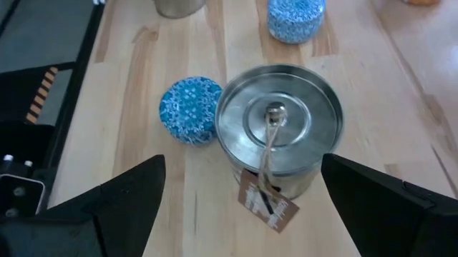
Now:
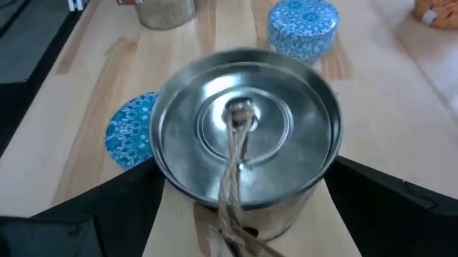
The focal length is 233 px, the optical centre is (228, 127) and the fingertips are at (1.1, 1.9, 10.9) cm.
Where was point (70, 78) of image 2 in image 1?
[107, 65]
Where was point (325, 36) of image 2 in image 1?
[313, 21]
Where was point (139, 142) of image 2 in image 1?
[184, 115]
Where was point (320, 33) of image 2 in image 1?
[309, 19]
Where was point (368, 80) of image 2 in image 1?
[350, 54]
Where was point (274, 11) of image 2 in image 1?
[272, 1]
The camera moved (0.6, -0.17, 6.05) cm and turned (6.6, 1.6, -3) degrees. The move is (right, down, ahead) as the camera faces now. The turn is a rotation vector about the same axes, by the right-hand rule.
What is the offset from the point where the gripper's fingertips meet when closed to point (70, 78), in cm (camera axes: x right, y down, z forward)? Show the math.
Match in image 1: (107, 65)
Lens distortion: small
Without the rotation = (107, 65) rotated by (-6.6, -1.6, 3) degrees = (105, 86)
Shift in x = 105 − 70 = 35 px
Pixels from centre = 105 − 228 = -123 px
Depth = (focal length × move right − pixels from centre × move ahead) / shift = (233 × 0.6 − (-123) × 6.05) / 35 = (139.8 − (-744.15)) / 35 = 883.95 / 35 = 25.3 cm
Right of the camera ≈ -17.3 cm
Down from the camera ≈ -5.5 cm
From the fingertips = (right, down, depth) − fingertips = (-17.3, -5.5, 25.3) − (1.1, 1.9, 10.9) = (-18.4, -7.4, 14.4) cm
If I closed now, would that point be between the fingertips? no
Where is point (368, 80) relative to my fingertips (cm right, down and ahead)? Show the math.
Match in image 1: (350, 54)
Lens distortion: small
Without the rotation = (350, 54) rotated by (-6.6, -1.6, 3) degrees = (341, 89)
Shift in x = 341 − 368 = -27 px
Pixels from centre = 341 − 228 = 113 px
Depth = (focal length × move right − pixels from centre × move ahead) / shift = (233 × 0.6 − 113 × 6.05) / (-27) = (139.8 − 683.65) / (-27) = -543.85 / (-27) = 20.1 cm
Right of the camera ≈ 12.3 cm
Down from the camera ≈ -4.1 cm
From the fingertips = (right, down, depth) − fingertips = (12.3, -4.1, 20.1) − (1.1, 1.9, 10.9) = (11.2, -6.0, 9.2) cm
If I closed now, would that point be between the fingertips? no
